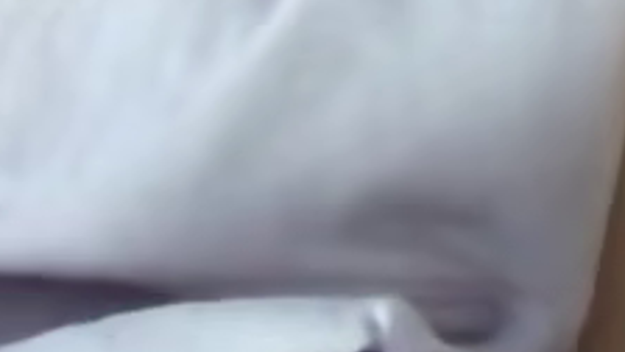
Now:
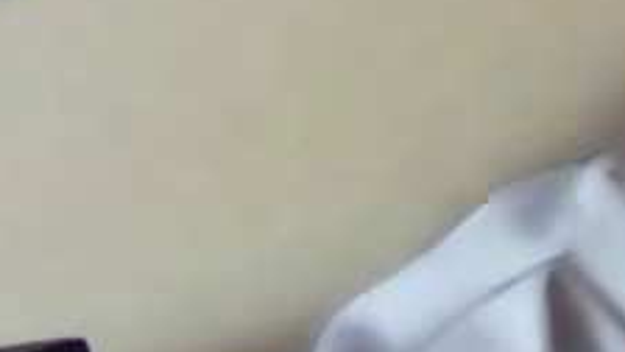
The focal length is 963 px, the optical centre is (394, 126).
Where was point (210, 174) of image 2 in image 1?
out of view
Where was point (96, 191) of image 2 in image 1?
out of view
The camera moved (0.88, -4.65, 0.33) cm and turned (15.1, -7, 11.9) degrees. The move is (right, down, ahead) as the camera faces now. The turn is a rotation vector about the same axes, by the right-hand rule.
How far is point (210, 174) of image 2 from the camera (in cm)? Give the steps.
Match in image 1: out of view, so can't triangulate
Depth ~ 29.3 cm
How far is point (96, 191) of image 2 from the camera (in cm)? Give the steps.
Match in image 1: out of view, so can't triangulate
Depth ~ 31.5 cm
